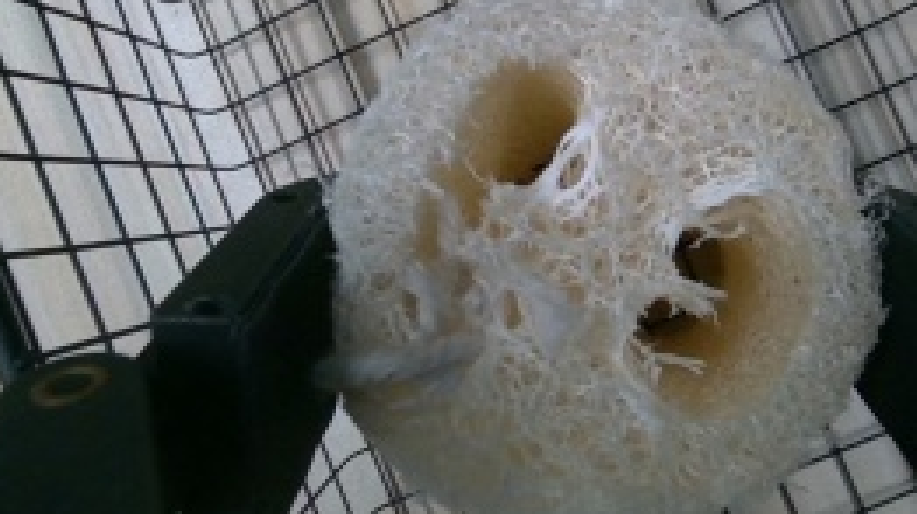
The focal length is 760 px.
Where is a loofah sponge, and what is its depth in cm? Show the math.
Location: (607, 274)
Edges: (341, 262), (876, 262)
Apparent size = 876 - 341 = 535 px
True size ~ 5.3 cm
Distance = focal length * true size / apparent size = 760 * 5.3 / 535 = 7.5 cm
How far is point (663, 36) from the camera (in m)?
0.074
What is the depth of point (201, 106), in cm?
16.7
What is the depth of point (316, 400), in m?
0.076
